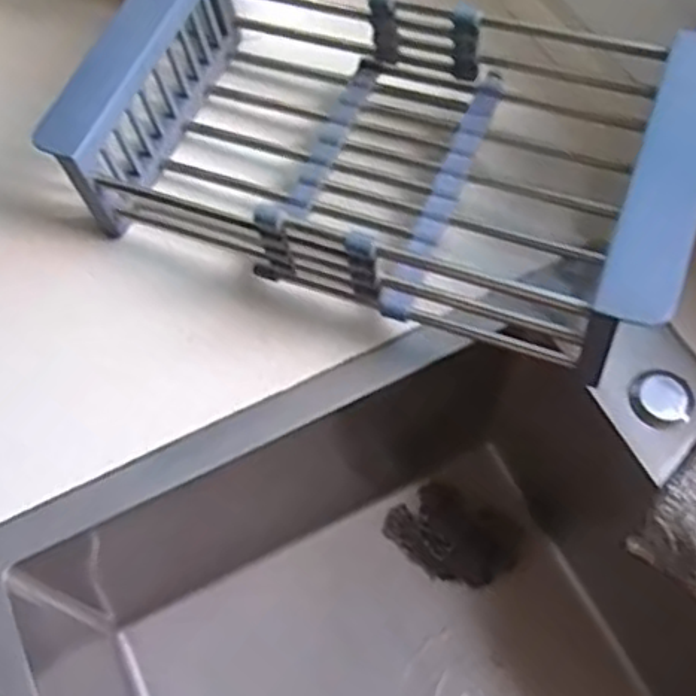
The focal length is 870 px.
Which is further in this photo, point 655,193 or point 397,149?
point 397,149

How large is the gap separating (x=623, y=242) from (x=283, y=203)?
0.228 m

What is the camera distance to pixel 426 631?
26.63 inches

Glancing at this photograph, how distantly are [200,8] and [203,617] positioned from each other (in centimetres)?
45.5

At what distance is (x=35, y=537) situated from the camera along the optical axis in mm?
506

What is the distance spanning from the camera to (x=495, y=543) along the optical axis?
27.19 inches

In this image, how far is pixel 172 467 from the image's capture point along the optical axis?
52.4 centimetres

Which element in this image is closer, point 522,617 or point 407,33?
point 407,33

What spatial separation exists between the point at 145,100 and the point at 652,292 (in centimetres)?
35.9

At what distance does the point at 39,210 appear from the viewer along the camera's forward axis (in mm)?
606

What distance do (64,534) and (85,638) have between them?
0.602ft

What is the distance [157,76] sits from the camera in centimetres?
59.1

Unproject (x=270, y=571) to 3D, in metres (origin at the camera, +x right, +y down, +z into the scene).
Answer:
(-0.061, 0.173, 0.696)

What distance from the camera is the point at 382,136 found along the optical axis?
0.595 m

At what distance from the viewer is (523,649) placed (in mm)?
670

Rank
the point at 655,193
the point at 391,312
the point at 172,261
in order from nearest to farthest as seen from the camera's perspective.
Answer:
1. the point at 655,193
2. the point at 391,312
3. the point at 172,261

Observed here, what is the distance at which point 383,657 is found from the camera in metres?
0.673

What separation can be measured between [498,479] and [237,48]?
0.395 meters

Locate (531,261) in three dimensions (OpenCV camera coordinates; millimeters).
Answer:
(121, -58, 577)

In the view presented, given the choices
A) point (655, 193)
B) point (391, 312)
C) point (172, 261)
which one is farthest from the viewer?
point (172, 261)

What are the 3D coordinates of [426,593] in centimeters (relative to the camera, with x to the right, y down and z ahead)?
(6.0, 18.6, 68.5)

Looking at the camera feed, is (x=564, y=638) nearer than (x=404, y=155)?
No

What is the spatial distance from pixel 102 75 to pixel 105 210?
86 millimetres
